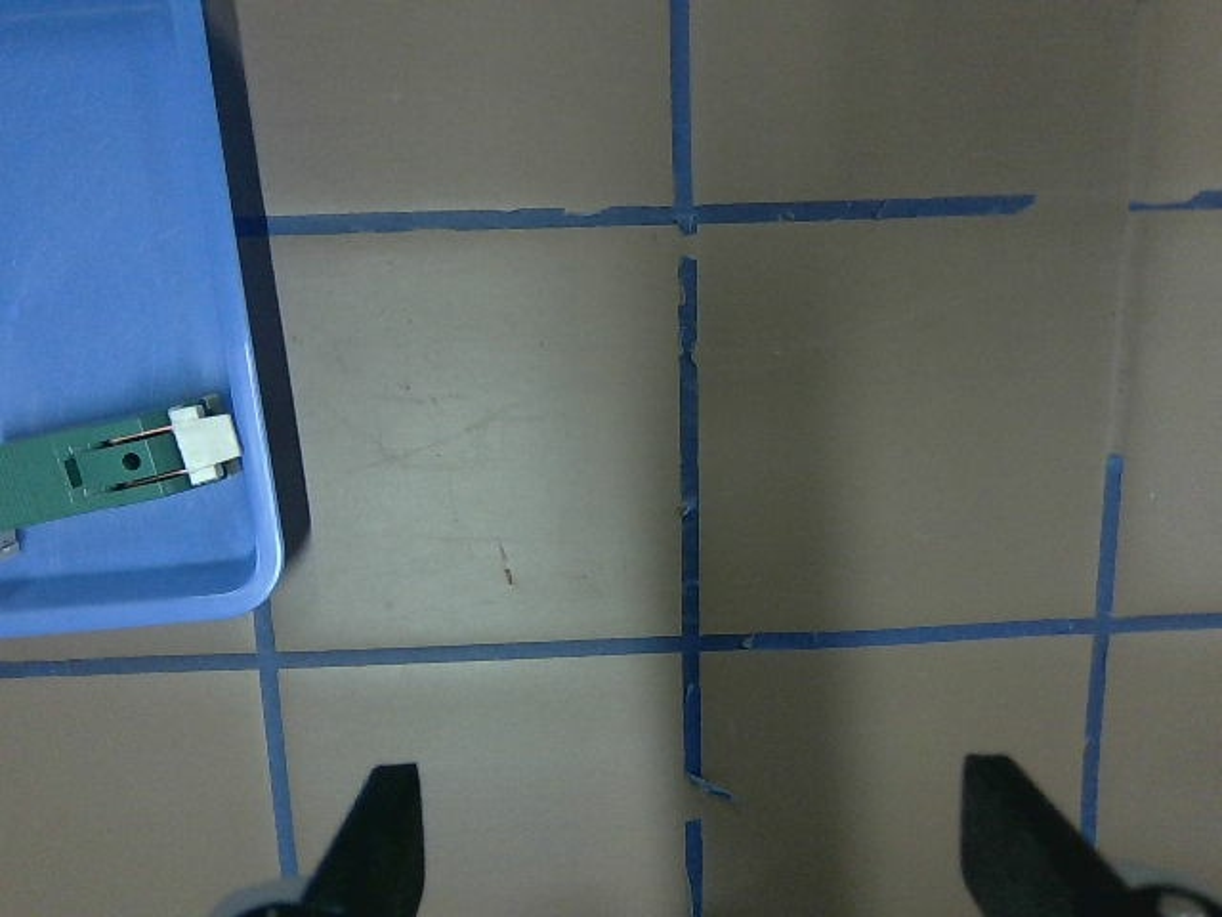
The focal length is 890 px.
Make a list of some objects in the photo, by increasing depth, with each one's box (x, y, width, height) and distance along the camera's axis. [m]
green plastic device: [0, 395, 241, 161]; 0.441 m
blue plastic tray: [0, 0, 283, 636]; 0.459 m

